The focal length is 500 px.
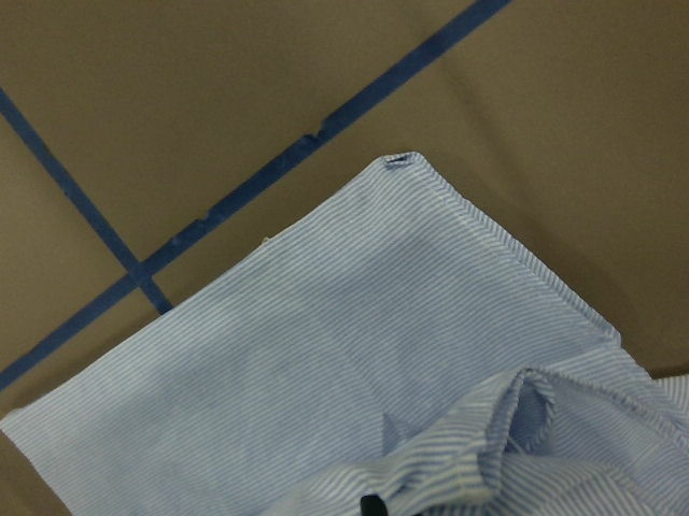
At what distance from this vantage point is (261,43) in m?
0.247

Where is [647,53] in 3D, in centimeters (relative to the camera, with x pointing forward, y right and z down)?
(22.3, 13.6, -9.1)

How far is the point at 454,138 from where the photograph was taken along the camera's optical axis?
0.798ft

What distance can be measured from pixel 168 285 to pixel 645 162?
0.255 m

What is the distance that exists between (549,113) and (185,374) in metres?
0.237

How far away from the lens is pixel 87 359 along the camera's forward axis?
1.005 feet

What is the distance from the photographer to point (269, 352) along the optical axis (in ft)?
0.892

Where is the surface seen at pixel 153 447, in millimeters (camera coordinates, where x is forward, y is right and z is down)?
(304, -118, 117)

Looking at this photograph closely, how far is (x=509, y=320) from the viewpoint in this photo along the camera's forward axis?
9.25 inches

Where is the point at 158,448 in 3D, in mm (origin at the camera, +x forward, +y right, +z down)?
(303, -114, 118)

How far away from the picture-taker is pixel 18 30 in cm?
26.4

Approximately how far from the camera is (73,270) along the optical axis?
0.292m

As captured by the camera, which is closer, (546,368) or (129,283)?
(546,368)

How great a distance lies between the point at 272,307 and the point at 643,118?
0.201 meters

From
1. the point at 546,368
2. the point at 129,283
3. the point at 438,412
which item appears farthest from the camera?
the point at 129,283

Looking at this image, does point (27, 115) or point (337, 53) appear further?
point (27, 115)

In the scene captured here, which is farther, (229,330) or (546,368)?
(229,330)

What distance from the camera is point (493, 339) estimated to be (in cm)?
23.9

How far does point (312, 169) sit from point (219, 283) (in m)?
0.079

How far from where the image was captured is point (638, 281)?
24.3 centimetres

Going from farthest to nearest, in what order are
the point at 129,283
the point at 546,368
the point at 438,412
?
the point at 129,283 → the point at 438,412 → the point at 546,368

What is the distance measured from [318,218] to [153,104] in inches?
4.21

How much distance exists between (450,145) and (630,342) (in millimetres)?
134
